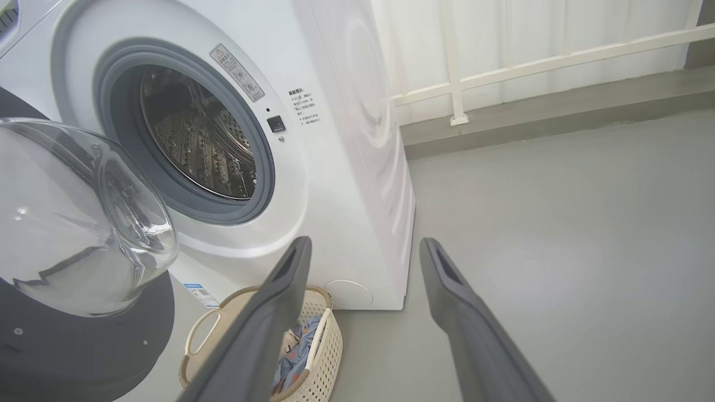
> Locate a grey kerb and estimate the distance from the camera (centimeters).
(x=558, y=112), 100 centimeters
